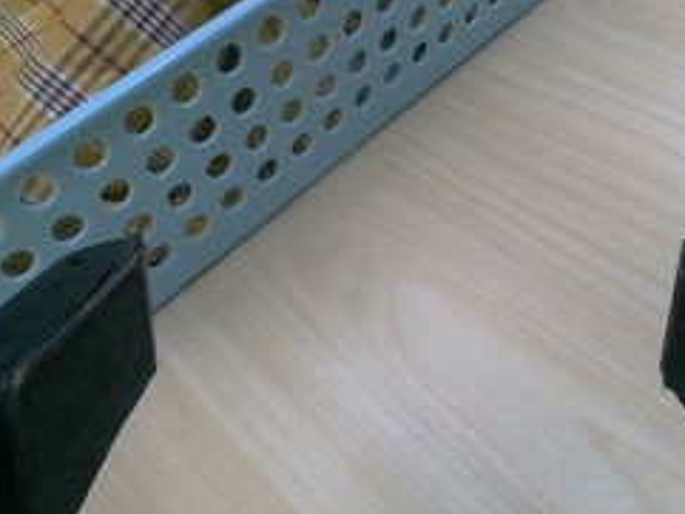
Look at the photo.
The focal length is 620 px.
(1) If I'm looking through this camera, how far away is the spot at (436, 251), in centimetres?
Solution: 20.6 cm
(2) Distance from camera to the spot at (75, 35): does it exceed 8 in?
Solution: no
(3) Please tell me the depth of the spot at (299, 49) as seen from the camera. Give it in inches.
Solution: 7.2 in
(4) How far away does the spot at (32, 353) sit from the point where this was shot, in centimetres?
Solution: 6.3 cm
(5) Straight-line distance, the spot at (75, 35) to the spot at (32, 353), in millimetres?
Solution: 122 mm
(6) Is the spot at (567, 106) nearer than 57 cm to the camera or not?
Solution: yes
